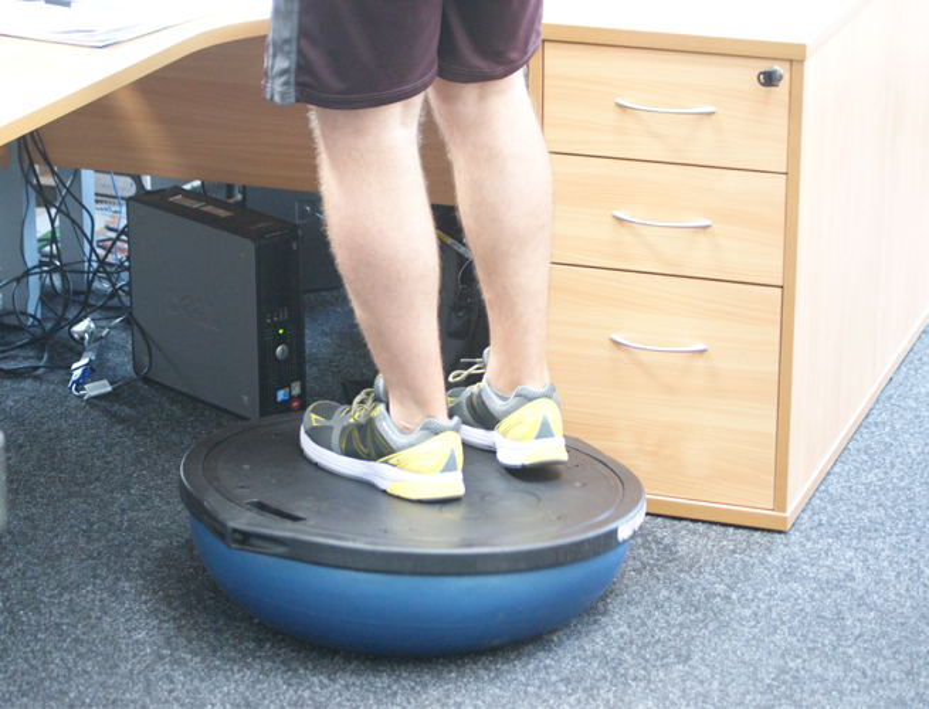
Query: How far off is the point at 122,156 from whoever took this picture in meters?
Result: 3.37
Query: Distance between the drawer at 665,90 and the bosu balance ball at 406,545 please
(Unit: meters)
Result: 0.79
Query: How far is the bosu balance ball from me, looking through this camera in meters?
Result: 2.36
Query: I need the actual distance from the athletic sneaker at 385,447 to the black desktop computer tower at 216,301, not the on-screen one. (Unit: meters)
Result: 0.75
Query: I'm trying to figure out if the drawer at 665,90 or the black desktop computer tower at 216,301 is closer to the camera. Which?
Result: drawer
